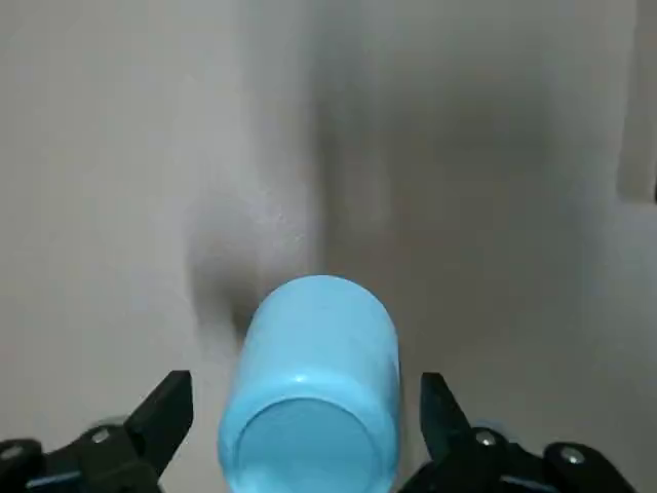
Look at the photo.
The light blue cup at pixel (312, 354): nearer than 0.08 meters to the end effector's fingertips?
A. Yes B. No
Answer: A
